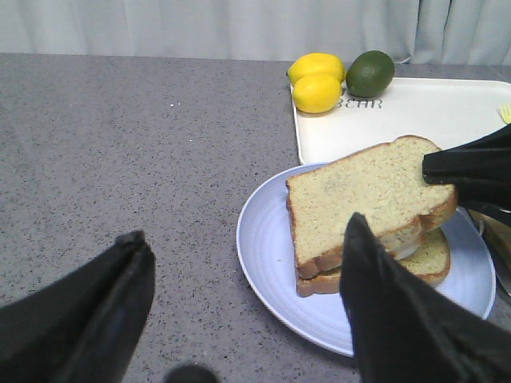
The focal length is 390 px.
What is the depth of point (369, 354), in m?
0.09
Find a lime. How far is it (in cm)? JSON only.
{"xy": [370, 73], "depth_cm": 58.8}
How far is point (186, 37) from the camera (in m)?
0.71
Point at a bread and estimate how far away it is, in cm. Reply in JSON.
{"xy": [368, 191], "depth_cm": 34.0}
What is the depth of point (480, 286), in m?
0.33
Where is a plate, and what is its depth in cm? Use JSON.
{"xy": [271, 240], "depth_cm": 38.2}
